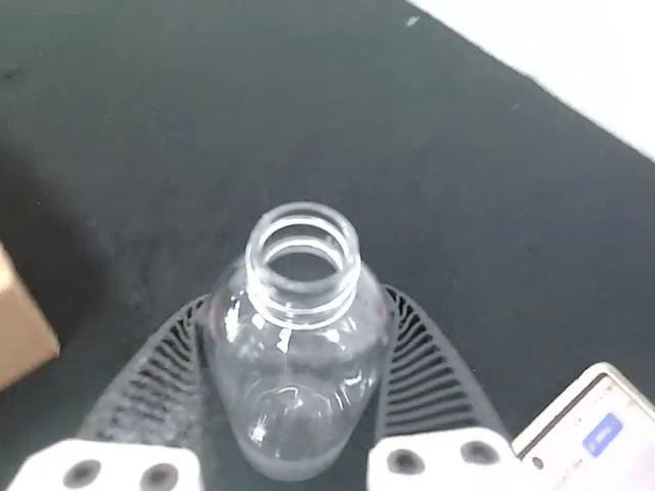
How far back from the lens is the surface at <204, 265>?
Approximately 0.23 m

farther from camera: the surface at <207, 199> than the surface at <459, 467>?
Yes

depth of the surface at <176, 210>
Approximately 0.24 m

